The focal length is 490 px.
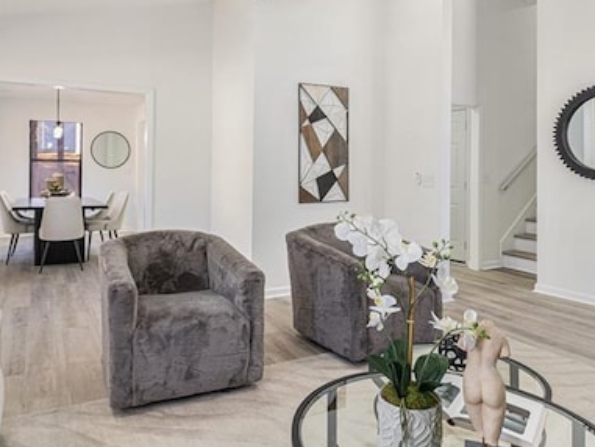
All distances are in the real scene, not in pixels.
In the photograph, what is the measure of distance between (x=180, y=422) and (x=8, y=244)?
6.83 m

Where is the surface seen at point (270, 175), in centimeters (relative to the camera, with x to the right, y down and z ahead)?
(-26, -47, 473)

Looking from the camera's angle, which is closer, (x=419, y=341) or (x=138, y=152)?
(x=419, y=341)

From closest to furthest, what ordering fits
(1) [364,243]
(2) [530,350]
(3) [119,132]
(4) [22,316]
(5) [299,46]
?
1. (1) [364,243]
2. (2) [530,350]
3. (4) [22,316]
4. (5) [299,46]
5. (3) [119,132]

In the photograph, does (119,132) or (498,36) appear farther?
(119,132)

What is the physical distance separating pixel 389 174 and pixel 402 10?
1.79m

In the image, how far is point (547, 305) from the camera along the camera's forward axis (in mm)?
4537

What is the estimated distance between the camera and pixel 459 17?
18.7 feet

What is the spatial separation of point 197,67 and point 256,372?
3.71 metres

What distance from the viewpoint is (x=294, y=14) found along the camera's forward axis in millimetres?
4731

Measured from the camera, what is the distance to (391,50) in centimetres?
536

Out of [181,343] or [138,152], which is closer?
[181,343]

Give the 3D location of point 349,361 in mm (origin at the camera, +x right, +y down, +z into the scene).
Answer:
(321, 857, 3189)

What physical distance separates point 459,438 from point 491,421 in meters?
0.18

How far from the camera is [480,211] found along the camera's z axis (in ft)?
20.2

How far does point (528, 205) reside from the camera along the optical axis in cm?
646

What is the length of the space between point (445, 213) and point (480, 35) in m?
2.41

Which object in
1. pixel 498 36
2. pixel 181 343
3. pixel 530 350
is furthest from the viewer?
pixel 498 36

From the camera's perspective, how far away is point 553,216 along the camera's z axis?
190 inches

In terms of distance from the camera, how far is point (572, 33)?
4.53 meters

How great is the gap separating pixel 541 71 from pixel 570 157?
939 mm

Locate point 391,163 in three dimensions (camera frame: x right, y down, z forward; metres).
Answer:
(1.03, -0.68, 5.46)

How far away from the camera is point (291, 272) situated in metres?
3.62
